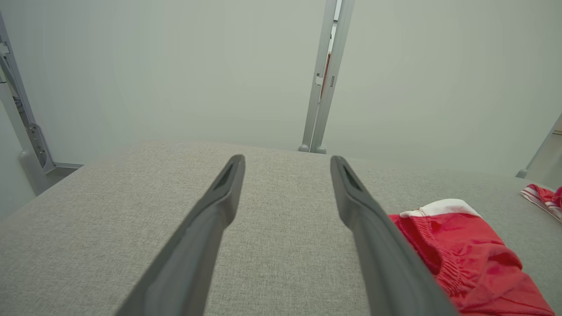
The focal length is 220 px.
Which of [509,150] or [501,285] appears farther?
[509,150]

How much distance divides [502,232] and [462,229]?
14.6cm

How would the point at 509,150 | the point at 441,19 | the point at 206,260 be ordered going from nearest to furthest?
the point at 206,260
the point at 441,19
the point at 509,150

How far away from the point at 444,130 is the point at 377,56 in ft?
1.320

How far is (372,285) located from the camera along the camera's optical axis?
6.2cm

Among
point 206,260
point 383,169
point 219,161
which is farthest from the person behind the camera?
point 383,169

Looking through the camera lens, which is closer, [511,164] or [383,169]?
[383,169]

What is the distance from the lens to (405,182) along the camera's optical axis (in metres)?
0.404

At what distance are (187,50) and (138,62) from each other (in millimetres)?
172

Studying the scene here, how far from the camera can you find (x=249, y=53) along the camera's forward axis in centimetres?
67.8

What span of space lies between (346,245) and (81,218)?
12.89 inches

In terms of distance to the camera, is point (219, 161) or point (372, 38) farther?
point (372, 38)

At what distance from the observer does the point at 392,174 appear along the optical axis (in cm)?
43.0

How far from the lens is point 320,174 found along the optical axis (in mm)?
393

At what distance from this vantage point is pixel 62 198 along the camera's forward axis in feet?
0.938

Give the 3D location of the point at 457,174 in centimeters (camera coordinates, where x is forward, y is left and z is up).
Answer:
(48.7, -41.2, -5.3)

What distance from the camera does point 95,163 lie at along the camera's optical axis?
378mm

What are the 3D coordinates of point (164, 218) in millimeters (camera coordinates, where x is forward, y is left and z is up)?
(265, 144, -84)

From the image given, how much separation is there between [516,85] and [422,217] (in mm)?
914

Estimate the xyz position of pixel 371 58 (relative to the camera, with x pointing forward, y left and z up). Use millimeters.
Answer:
(688, -294, 301)

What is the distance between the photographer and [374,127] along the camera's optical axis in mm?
794

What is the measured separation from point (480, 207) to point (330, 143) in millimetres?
510

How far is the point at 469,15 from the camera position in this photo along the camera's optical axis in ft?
2.063
